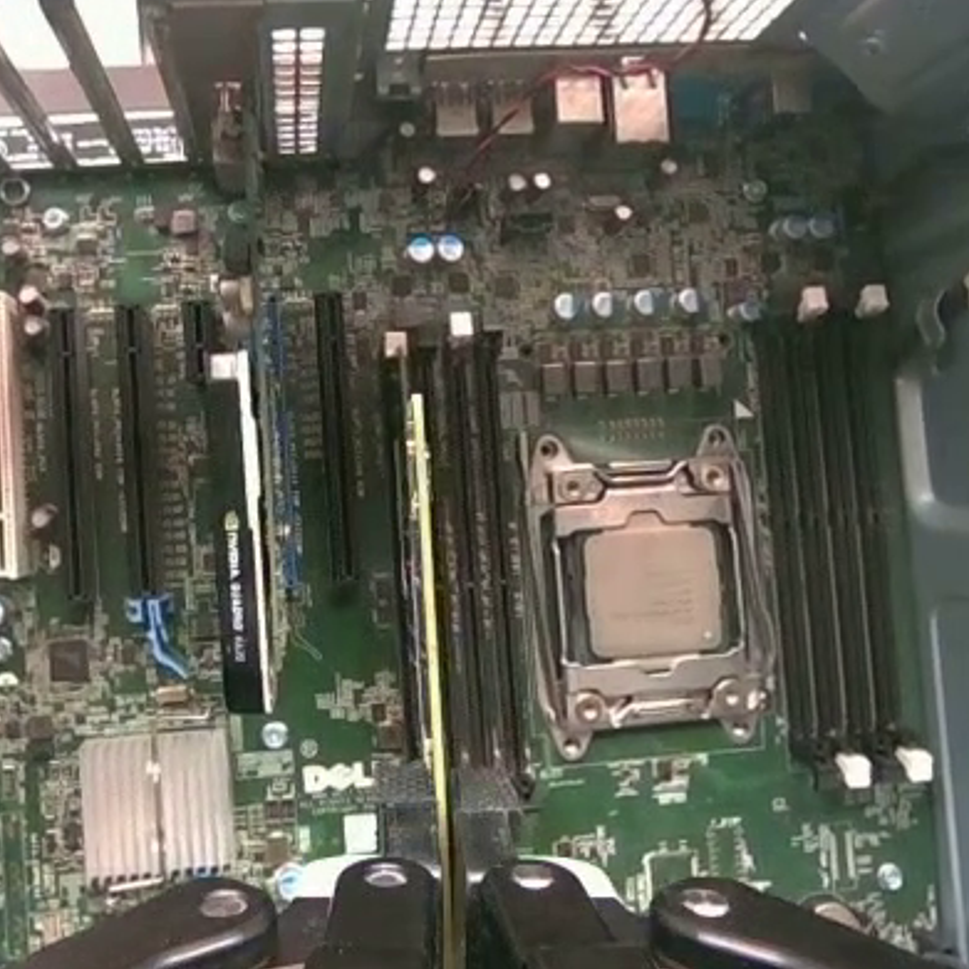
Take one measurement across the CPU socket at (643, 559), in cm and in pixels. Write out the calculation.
Actual span: about 8.4 cm
Edges: (635, 461), (659, 725)
Span in pixels = sqrt((659 - 635)^2 + (725 - 461)^2) = 265 px
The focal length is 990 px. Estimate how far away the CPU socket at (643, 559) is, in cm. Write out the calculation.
Distance = focal length * actual span / span in pixels = 990 * 8.4 / 265 = 31.4 cm
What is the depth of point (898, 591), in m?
0.323
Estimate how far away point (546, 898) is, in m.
0.107
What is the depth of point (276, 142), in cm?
29.2
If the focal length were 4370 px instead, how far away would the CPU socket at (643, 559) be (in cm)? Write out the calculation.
Distance = focal length * actual span / span in pixels = 4370 * 8.4 / 265 = 138.5 cm
